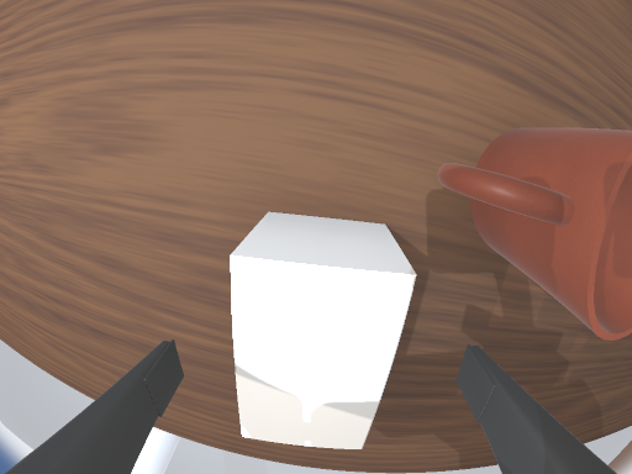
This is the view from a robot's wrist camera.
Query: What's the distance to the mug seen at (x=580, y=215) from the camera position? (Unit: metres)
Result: 0.065 meters
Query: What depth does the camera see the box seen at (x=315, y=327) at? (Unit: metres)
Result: 0.100 meters
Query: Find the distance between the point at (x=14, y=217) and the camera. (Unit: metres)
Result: 0.166 meters
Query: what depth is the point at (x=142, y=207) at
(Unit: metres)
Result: 0.157 meters
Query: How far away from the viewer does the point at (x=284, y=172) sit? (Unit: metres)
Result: 0.148 meters
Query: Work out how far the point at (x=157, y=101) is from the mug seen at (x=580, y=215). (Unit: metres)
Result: 0.194 meters
